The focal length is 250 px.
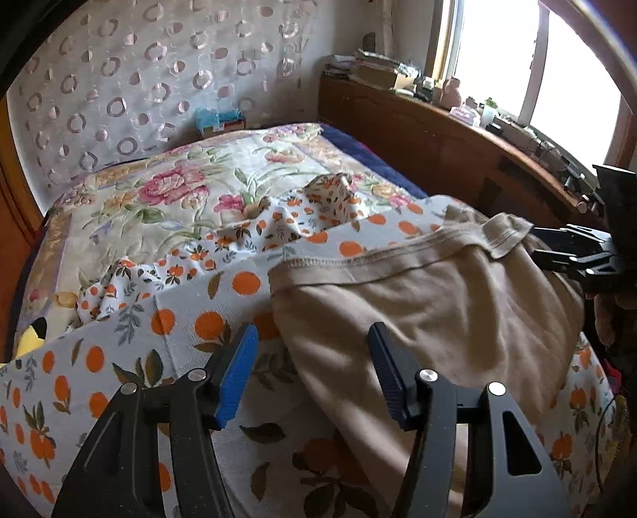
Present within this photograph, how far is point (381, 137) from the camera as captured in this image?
1.341m

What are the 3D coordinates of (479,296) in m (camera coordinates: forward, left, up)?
(0.135, -0.110, -0.018)

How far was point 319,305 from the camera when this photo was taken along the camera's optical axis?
0.413 feet

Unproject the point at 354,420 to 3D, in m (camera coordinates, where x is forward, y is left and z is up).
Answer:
(0.097, -0.019, -0.070)

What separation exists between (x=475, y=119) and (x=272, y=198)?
1.160 m

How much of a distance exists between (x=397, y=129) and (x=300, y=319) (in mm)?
1470

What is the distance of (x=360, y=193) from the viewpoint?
731 millimetres

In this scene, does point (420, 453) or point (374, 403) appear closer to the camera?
point (420, 453)

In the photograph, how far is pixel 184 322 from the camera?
14.7 cm

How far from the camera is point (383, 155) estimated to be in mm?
1386

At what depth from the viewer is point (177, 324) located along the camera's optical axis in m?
0.145

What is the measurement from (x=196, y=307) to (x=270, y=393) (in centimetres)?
7.7

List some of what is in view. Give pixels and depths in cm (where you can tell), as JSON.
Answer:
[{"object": "cluttered wooden sill", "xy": [458, 132], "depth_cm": 93.0}, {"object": "orange-dotted white cloth", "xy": [191, 331], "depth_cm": 14.4}, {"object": "circle-patterned pale curtain", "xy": [139, 80]}, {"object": "beige knit garment", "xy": [418, 295], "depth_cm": 13.9}]

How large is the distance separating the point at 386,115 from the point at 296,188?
994mm

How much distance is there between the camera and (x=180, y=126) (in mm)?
1266

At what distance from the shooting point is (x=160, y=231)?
1.738 ft

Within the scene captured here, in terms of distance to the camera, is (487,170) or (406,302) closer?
(406,302)

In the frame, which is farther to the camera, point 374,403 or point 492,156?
point 492,156
